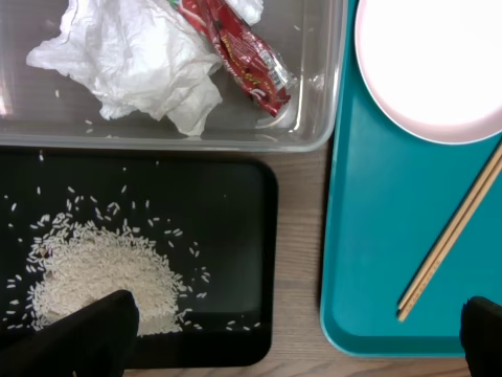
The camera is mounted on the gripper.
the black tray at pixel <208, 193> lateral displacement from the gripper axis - Left by 8.4 centimeters
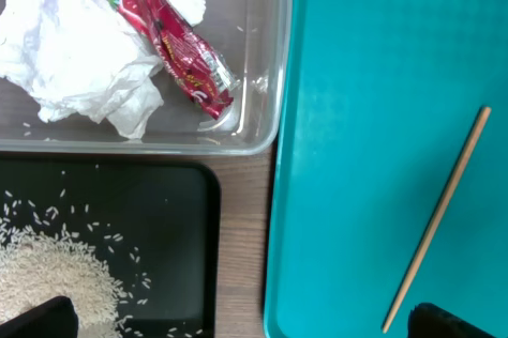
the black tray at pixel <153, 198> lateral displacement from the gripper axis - Left by 8.1 centimeters
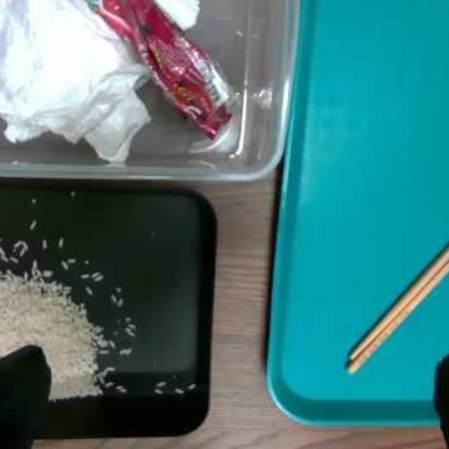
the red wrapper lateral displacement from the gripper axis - Left by 3.8 centimeters
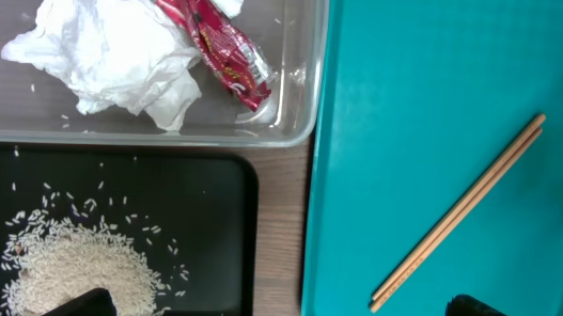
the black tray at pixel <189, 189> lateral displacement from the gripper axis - Left by 8.2 centimeters
